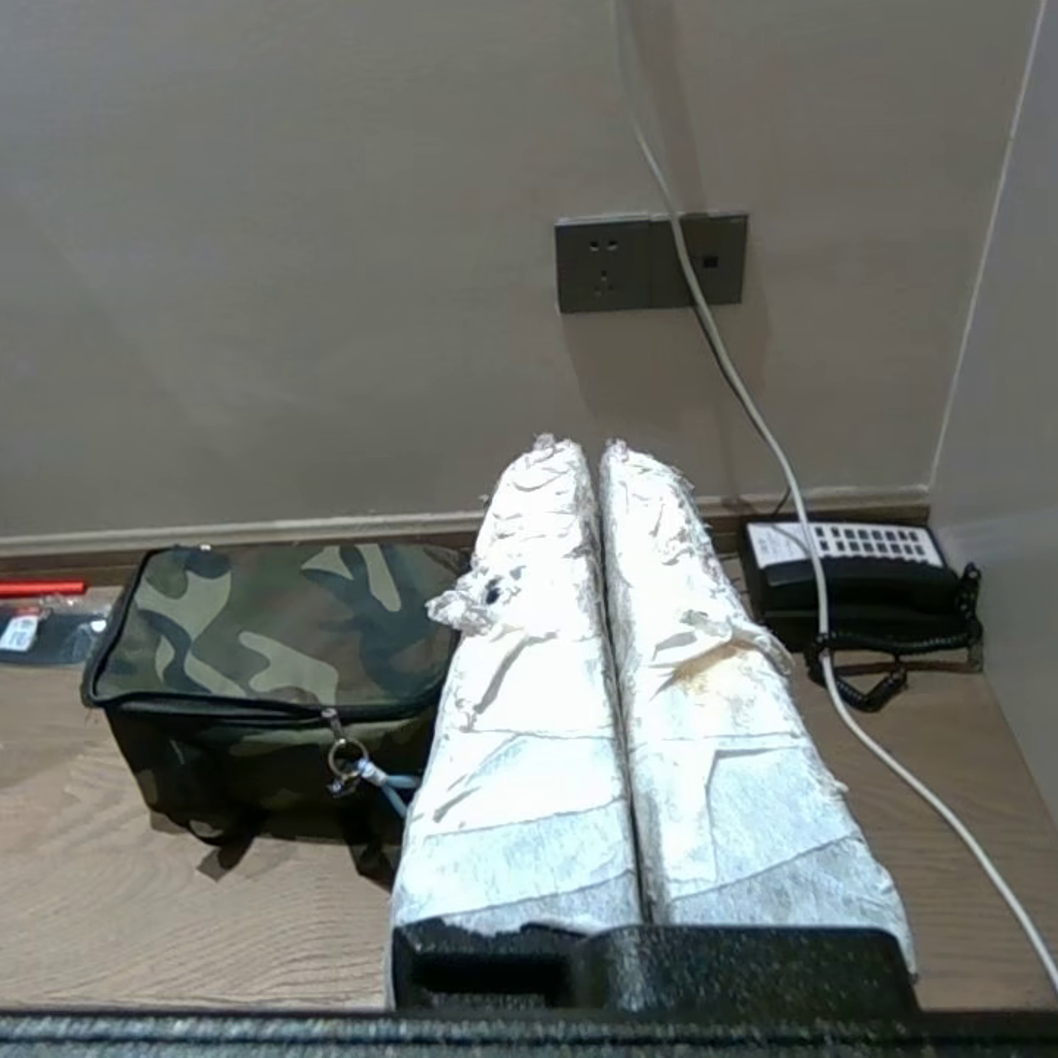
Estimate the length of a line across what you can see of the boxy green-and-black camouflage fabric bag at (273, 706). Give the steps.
Actual size ≈ 23.5 cm
Edge pixels: (273, 545), (273, 810)
Apparent size = 810 − 545 = 265 px
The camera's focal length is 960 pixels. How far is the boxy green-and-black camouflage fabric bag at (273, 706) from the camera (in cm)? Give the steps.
Distance = focal length × actual size ÷ apparent size = 960 × 23.5 ÷ 265 = 85.1 cm
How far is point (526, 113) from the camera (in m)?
0.790
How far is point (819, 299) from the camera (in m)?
0.898
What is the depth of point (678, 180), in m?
0.824
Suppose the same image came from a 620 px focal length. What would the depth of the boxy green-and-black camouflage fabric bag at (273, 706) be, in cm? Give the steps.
Distance = focal length × actual size ÷ apparent size = 620 × 23.5 ÷ 265 = 55.0 cm
